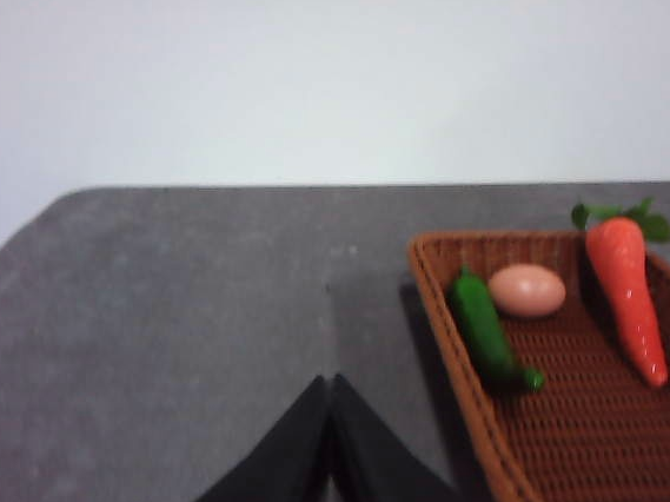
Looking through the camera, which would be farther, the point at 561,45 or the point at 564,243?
the point at 561,45

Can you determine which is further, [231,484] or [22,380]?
[22,380]

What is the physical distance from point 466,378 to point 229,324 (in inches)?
8.75

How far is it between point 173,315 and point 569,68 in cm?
58.6

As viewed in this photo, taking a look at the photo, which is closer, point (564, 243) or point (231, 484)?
point (231, 484)

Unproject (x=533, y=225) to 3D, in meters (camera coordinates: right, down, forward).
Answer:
(0.233, -0.030, 0.632)

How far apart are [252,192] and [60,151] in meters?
0.255

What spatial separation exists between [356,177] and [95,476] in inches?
20.76

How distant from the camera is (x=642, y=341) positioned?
14.60 inches

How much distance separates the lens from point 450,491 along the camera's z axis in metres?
0.076

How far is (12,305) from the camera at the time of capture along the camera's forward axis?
18.51 inches

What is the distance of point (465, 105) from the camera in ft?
2.356

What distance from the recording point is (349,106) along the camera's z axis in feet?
2.329

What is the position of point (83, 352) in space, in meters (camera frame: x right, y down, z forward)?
(-0.194, 0.079, 0.412)

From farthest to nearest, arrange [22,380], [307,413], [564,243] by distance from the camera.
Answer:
[564,243]
[22,380]
[307,413]

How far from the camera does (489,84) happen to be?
70.9 cm

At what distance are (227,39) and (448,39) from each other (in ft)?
0.904

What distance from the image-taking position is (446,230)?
621 millimetres

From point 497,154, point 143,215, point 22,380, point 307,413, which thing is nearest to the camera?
point 307,413

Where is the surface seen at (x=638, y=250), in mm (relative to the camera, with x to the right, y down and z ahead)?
(233, 0, 415)

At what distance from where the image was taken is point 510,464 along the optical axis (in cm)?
23.7

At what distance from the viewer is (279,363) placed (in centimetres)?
40.3

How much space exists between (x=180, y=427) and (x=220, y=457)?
4.0 centimetres
